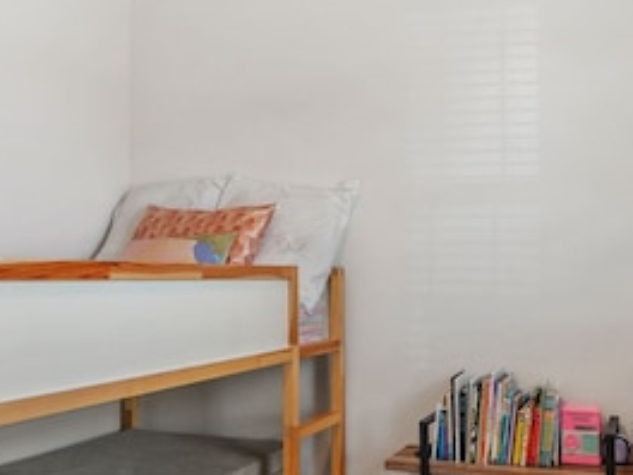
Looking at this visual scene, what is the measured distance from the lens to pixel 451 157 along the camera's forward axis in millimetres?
2673

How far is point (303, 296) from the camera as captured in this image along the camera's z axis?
259cm

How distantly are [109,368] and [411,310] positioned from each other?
1.31 metres

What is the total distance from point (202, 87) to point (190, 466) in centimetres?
154

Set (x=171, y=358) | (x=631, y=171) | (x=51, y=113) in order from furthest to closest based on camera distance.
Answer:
(x=51, y=113), (x=631, y=171), (x=171, y=358)

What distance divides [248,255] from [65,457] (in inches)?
35.5

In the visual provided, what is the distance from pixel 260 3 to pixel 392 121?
76 centimetres

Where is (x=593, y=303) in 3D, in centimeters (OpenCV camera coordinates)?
(92, 22, 246)

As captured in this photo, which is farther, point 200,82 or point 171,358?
point 200,82

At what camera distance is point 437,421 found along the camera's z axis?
2.39 meters

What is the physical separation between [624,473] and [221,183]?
1.76 metres

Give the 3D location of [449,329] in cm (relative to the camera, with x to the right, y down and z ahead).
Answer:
(47, 33, 265)

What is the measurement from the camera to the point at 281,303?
2.42 meters

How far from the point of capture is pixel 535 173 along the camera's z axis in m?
2.55

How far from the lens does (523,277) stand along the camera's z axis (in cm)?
255

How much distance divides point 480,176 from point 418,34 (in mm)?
574

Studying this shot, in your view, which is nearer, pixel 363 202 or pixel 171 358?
pixel 171 358

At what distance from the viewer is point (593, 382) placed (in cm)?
245

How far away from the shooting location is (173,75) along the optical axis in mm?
3215

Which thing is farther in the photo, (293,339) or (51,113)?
(51,113)

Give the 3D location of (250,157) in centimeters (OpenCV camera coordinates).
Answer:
(-26, -32, 302)

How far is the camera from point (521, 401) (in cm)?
235

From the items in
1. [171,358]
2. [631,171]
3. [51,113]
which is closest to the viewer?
[171,358]
